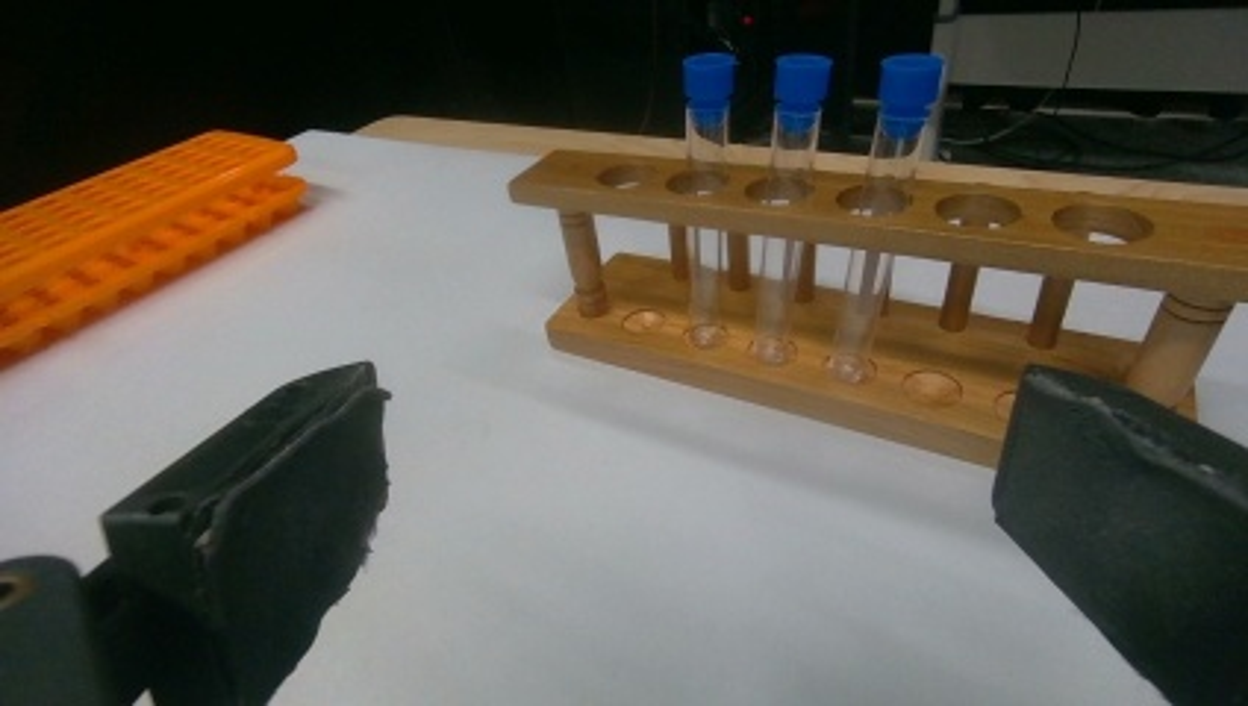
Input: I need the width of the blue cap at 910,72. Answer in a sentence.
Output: The blue cap at 910,72 is approximately 15mm in width.
